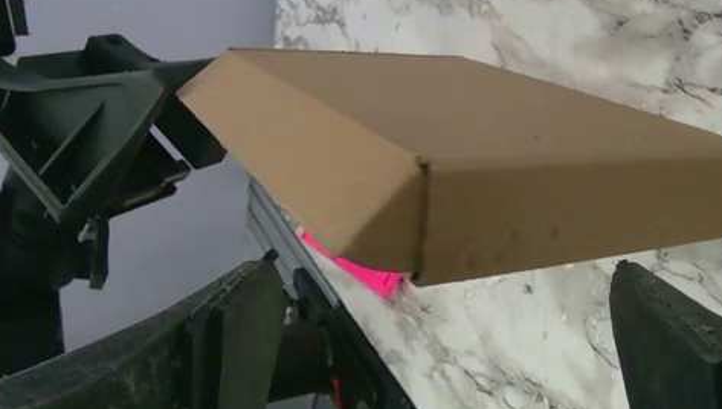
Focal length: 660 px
closer to camera: pixel x=112, y=57 or pixel x=560, y=41? Answer: Pixel x=560, y=41 is closest.
pixel x=34, y=63 vs pixel x=43, y=92, which is further away Answer: That would be pixel x=34, y=63.
Is pixel x=498, y=302 less than 20 centimeters away from where the picture was taken? (yes/no) Answer: no
Range to pixel x=699, y=171 in centimetres? Answer: Somewhere near 18.8 centimeters.
